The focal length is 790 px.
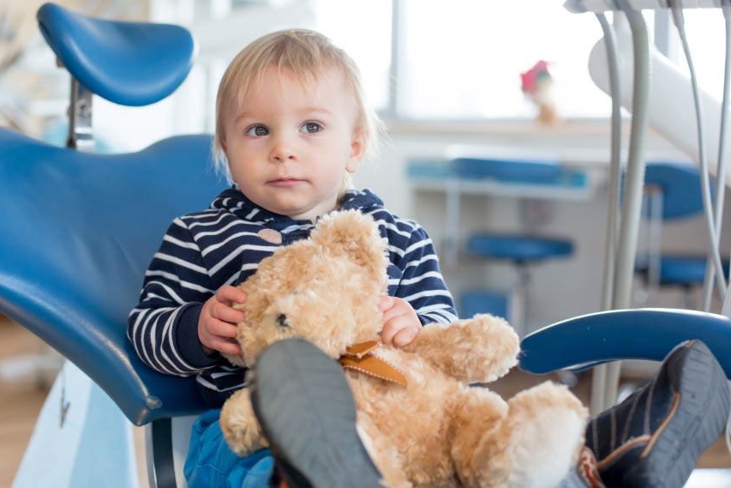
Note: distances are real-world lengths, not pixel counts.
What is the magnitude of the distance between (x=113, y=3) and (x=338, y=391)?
361 cm

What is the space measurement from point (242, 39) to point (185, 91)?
48 cm

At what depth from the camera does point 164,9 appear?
12.7ft

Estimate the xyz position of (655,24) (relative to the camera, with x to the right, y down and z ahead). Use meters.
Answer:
(1.22, -0.92, 3.31)

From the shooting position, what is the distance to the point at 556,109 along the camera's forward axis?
359cm

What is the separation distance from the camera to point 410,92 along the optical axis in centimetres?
437

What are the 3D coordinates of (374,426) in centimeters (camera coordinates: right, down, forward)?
(1, 16, 69)

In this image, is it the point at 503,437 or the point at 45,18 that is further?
the point at 45,18

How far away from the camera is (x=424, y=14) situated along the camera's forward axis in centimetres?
426

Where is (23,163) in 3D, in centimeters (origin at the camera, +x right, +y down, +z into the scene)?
(-48, -11, 111)

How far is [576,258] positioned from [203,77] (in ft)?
6.32

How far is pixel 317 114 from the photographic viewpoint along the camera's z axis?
94 cm

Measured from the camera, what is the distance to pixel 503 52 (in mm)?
3986

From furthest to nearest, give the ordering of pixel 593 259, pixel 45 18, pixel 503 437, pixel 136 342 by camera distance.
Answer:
pixel 593 259 > pixel 45 18 > pixel 136 342 > pixel 503 437

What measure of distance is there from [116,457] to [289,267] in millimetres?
698

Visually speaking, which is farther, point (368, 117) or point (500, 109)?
point (500, 109)

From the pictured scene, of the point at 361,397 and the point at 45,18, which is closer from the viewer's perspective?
the point at 361,397

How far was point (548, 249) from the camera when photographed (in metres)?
3.14

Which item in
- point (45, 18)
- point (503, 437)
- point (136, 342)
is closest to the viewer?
point (503, 437)

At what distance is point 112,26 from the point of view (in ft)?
4.22

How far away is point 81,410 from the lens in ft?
4.19

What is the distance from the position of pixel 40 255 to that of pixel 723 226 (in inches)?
112

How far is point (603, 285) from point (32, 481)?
921mm
